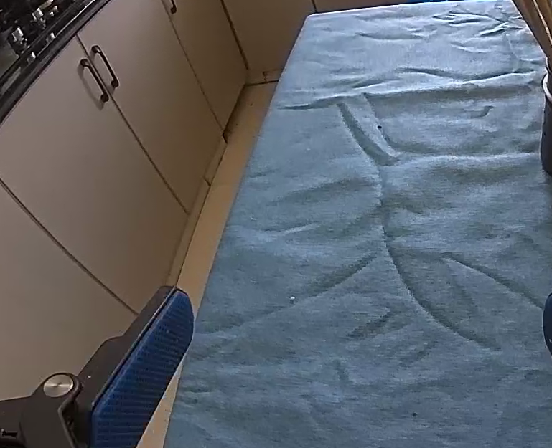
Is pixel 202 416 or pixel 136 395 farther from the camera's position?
pixel 202 416

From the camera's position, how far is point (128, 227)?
3.752 ft

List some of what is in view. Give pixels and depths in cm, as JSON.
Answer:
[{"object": "blue-clothed table", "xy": [373, 370], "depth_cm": 28.8}]

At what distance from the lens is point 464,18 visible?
0.509 meters

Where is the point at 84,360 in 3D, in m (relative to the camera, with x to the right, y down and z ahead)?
(-0.465, 0.330, 0.947)

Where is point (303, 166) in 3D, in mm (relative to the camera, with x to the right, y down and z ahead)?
(26, -56, 427)

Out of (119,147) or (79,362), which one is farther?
(119,147)

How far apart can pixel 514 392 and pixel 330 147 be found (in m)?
0.285

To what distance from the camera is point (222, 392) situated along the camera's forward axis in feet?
1.023

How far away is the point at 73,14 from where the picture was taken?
94.5cm

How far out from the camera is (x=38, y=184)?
85.0cm

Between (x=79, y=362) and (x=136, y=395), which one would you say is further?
(x=79, y=362)

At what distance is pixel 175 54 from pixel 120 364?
138.9 centimetres

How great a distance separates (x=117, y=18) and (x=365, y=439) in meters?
1.144

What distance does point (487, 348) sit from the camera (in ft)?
0.879

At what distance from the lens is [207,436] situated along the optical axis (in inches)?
11.56

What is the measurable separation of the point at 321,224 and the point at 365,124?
0.421ft

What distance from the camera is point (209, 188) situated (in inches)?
61.43
